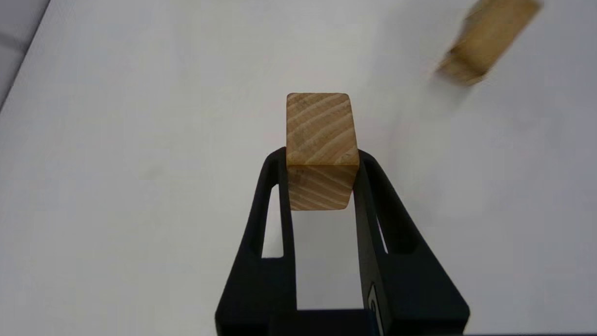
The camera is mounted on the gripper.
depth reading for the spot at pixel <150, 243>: 10.9 in
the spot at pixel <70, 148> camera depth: 10.9 in
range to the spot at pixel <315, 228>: 10.6 in
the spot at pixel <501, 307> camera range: 10.4 in
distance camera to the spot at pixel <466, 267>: 10.4 in
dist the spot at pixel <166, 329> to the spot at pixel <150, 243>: 3.1 in
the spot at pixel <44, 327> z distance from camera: 11.1 in
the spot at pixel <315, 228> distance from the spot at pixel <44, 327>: 10.4 in
